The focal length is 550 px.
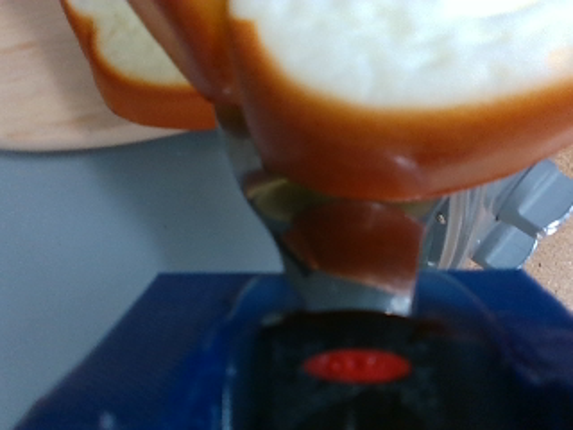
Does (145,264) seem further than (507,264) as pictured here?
No

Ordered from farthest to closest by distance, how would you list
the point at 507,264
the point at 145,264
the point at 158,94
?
the point at 507,264 > the point at 145,264 > the point at 158,94

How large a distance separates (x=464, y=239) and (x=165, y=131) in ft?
0.50

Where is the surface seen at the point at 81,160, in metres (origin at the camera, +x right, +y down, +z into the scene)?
(-0.069, -0.017, 0.177)

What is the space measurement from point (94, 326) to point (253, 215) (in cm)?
5.7

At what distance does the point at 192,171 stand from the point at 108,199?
0.090ft

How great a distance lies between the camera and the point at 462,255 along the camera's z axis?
0.27 meters

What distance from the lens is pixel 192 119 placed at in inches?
6.08

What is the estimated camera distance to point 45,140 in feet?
0.54

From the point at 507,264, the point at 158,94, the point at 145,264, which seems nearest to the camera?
the point at 158,94

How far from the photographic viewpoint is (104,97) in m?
0.16

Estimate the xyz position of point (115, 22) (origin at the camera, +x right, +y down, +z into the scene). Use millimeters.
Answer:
(-49, -52, 150)

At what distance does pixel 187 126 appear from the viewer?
0.16 metres

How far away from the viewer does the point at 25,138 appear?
0.17m

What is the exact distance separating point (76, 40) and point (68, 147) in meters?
0.04

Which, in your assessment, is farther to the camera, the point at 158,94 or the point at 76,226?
the point at 76,226

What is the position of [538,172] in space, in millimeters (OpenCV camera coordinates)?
(108, -18, 245)

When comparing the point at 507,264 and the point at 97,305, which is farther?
the point at 507,264

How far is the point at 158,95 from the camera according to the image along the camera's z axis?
0.480ft

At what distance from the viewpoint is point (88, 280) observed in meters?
0.17

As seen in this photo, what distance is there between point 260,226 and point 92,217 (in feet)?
0.17

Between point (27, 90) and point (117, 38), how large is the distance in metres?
0.04

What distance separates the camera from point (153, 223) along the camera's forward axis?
0.17m
